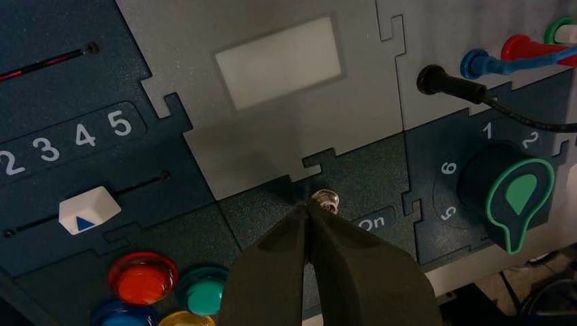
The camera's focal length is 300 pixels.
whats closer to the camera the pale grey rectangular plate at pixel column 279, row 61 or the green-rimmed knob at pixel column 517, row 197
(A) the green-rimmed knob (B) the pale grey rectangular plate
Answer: (B)
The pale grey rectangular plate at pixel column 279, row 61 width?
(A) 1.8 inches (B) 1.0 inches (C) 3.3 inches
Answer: (B)
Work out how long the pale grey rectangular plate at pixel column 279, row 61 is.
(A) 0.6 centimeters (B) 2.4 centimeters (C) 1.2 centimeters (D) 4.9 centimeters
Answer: (D)
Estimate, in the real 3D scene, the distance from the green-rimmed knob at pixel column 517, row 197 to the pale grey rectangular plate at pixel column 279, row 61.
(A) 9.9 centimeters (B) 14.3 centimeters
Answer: (B)
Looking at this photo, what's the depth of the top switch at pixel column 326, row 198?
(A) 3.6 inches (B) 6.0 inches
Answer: (B)
